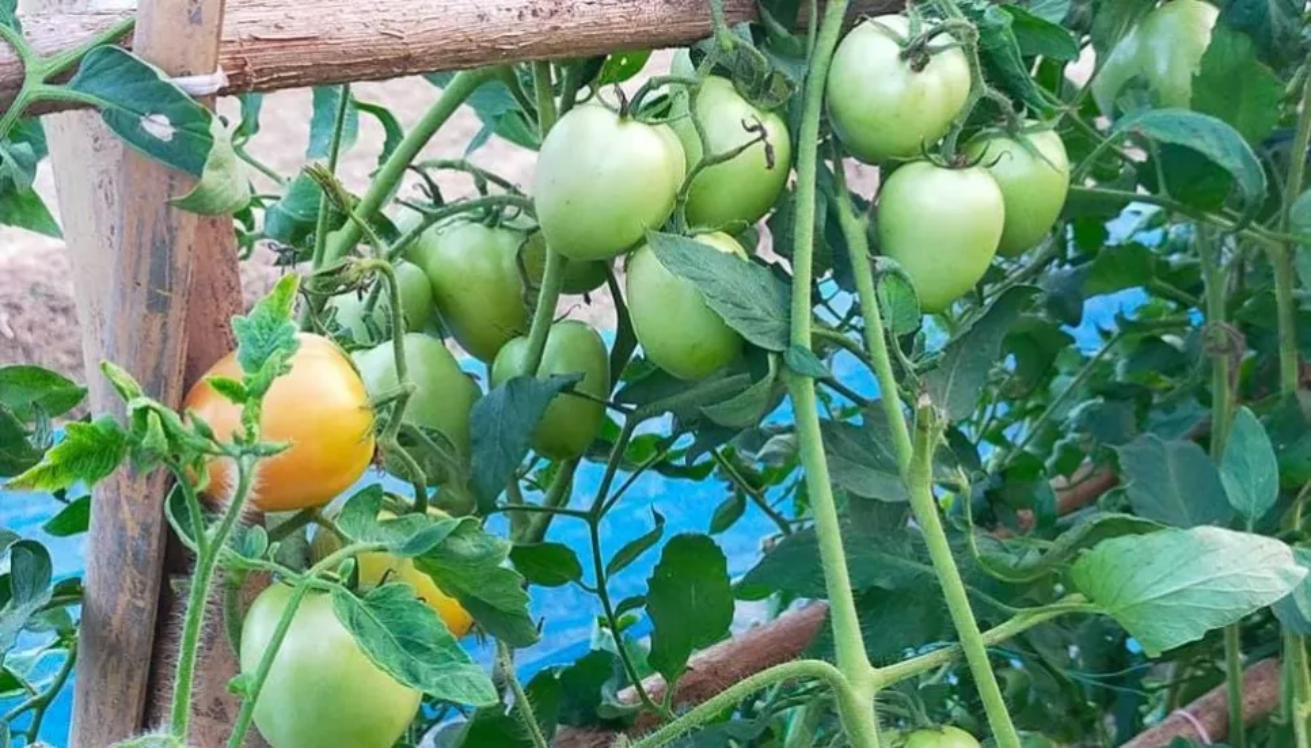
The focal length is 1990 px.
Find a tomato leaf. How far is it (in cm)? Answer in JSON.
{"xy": [413, 644], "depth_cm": 58.7}
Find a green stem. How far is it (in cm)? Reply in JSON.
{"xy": [871, 319], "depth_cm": 73.5}
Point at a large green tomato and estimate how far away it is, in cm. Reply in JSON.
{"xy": [604, 181], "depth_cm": 72.4}
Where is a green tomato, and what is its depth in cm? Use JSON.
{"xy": [738, 174], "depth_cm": 76.4}
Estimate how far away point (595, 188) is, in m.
0.725
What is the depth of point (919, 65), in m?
0.749
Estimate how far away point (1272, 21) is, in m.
0.886
